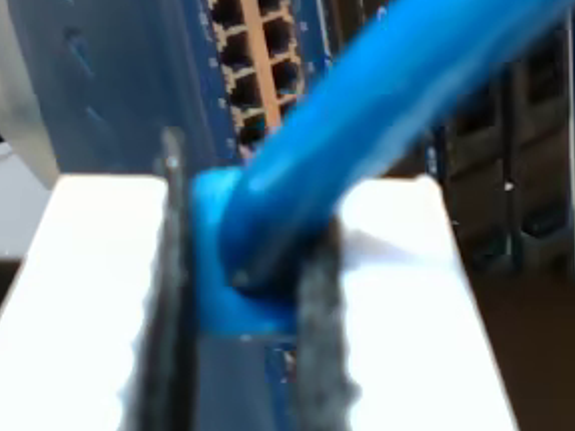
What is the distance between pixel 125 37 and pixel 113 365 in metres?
0.34

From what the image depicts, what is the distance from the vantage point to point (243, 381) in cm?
47.5

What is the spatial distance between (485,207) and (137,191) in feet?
1.16

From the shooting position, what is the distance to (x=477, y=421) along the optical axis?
7.6cm

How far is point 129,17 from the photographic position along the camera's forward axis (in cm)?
39.6

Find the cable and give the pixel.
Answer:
(505, 5)

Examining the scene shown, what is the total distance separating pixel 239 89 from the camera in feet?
1.22

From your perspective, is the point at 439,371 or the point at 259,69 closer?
the point at 439,371

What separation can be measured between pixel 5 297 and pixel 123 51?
33.9 cm

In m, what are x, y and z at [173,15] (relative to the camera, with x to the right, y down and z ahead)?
(-0.033, -0.058, 0.354)

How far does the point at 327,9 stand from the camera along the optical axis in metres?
0.37

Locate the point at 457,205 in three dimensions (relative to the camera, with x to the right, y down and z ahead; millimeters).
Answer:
(62, -4, 442)

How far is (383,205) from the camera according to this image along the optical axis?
10.4 cm

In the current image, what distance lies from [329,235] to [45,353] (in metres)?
0.03

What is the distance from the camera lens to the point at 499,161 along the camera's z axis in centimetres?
44.2

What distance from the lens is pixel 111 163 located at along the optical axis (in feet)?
1.65

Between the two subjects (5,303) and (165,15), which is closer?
(5,303)

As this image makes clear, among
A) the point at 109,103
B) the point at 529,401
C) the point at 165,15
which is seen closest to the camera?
the point at 529,401
